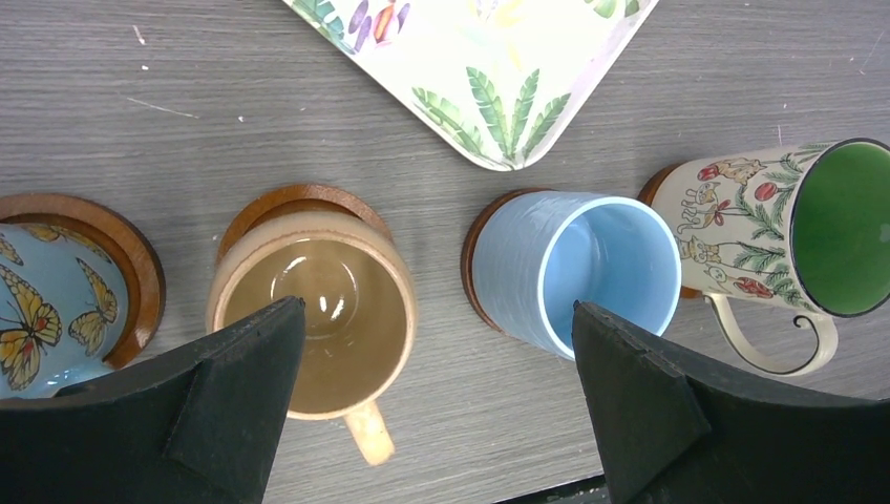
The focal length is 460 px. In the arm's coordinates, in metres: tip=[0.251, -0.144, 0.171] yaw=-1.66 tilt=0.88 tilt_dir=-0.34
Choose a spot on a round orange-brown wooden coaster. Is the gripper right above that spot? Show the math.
Round orange-brown wooden coaster: at (82, 215)
Spot straight below the gripper: (400, 289)
Gap right in the image: about -0.158 m
Gap up in the image: about 0.035 m
Image right, in the arm's axes = (cos(yaw), sin(yaw)) = (cos(-1.66), sin(-1.66)) = (-0.089, -0.996)
Image up, in the arm's axes = (-sin(yaw), cos(yaw)) = (0.996, -0.089)
Move = gap right * image right + gap up * image up = -0.158 * (-0.089, -0.996) + 0.035 * (0.996, -0.089) = (0.049, 0.154) m
New position = tip + move = (0.251, -0.144) + (0.049, 0.154) = (0.300, 0.010) m
Distance to move = sqrt(0.049^2 + 0.154^2) = 0.162 m
Lined up (within 0.02 m)? 0.162 >= 0.02, so no
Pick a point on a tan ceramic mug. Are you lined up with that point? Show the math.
Tan ceramic mug: at (338, 263)
Spot straight below the gripper: (400, 289)
Gap right in the image: about -0.023 m
Gap up in the image: about 0.008 m
Image right, in the arm's axes = (cos(yaw), sin(yaw)) = (cos(-1.66), sin(-1.66)) = (-0.089, -0.996)
Image up, in the arm's axes = (-sin(yaw), cos(yaw)) = (0.996, -0.089)
Move = gap right * image right + gap up * image up = -0.023 * (-0.089, -0.996) + 0.008 * (0.996, -0.089) = (0.010, 0.022) m
New position = tip + move = (0.251, -0.144) + (0.010, 0.022) = (0.261, -0.122) m
Distance to move = sqrt(0.010^2 + 0.022^2) = 0.024 m
Lined up (within 0.02 m)? 0.024 >= 0.02, so no
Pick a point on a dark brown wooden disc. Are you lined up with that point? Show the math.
Dark brown wooden disc: at (289, 200)
Spot straight below the gripper: (400, 289)
Gap right in the image: about -0.051 m
Gap up in the image: about 0.046 m
Image right, in the arm's axes = (cos(yaw), sin(yaw)) = (cos(-1.66), sin(-1.66)) = (-0.089, -0.996)
Image up, in the arm's axes = (-sin(yaw), cos(yaw)) = (0.996, -0.089)
Move = gap right * image right + gap up * image up = -0.051 * (-0.089, -0.996) + 0.046 * (0.996, -0.089) = (0.050, 0.047) m
New position = tip + move = (0.251, -0.144) + (0.050, 0.047) = (0.301, -0.097) m
Distance to move = sqrt(0.050^2 + 0.047^2) = 0.069 m
Lined up (within 0.02 m)? 0.069 >= 0.02, so no
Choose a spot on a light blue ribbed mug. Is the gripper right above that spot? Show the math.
Light blue ribbed mug: at (600, 254)
Spot straight below the gripper: (400, 289)
Gap right in the image: about 0.158 m
Gap up in the image: about 0.012 m
Image right, in the arm's axes = (cos(yaw), sin(yaw)) = (cos(-1.66), sin(-1.66)) = (-0.089, -0.996)
Image up, in the arm's axes = (-sin(yaw), cos(yaw)) = (0.996, -0.089)
Move = gap right * image right + gap up * image up = 0.158 * (-0.089, -0.996) + 0.012 * (0.996, -0.089) = (-0.002, -0.158) m
New position = tip + move = (0.251, -0.144) + (-0.002, -0.158) = (0.249, -0.302) m
Distance to move = sqrt((-0.002)^2 + (-0.158)^2) = 0.158 m
Lined up (within 0.02 m)? 0.158 >= 0.02, so no
